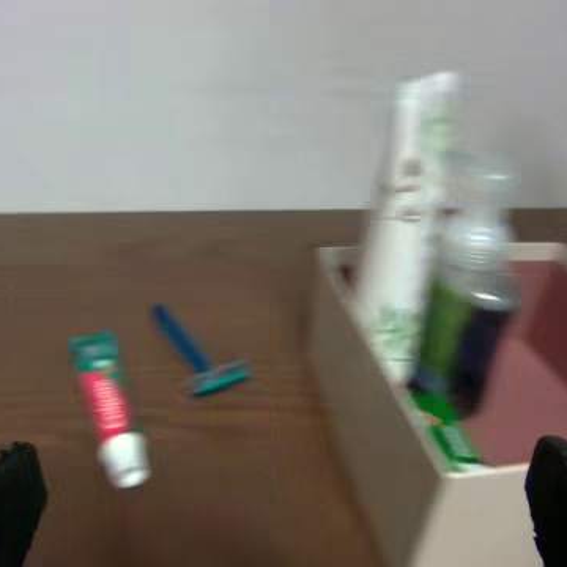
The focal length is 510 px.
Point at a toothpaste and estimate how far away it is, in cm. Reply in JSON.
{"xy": [92, 347], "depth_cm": 36.9}
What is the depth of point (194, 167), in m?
0.59
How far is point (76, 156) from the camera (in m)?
0.56
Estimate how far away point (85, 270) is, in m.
0.49
